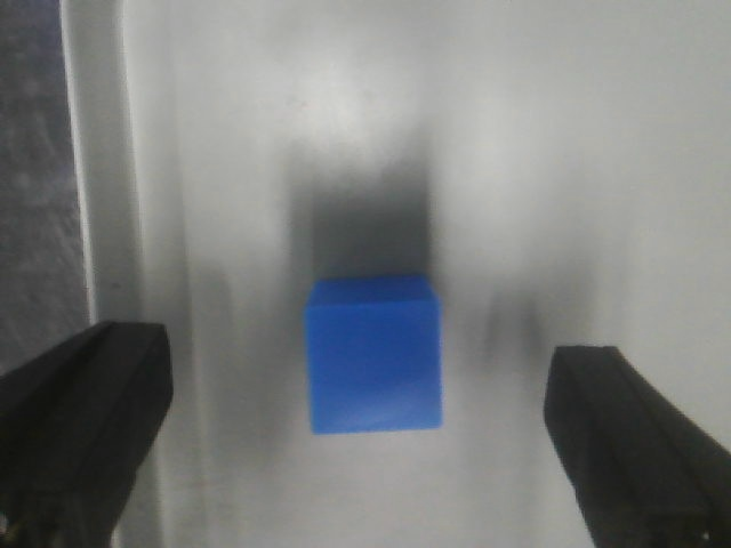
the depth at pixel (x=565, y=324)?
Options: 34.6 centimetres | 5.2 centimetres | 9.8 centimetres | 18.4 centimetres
18.4 centimetres
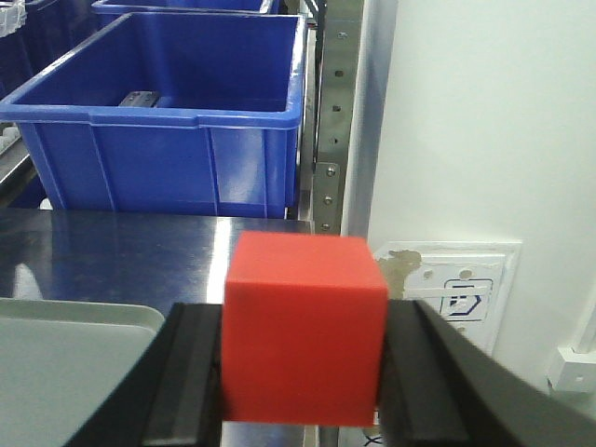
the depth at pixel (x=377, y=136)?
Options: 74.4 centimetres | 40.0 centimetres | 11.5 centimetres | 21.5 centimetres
74.4 centimetres
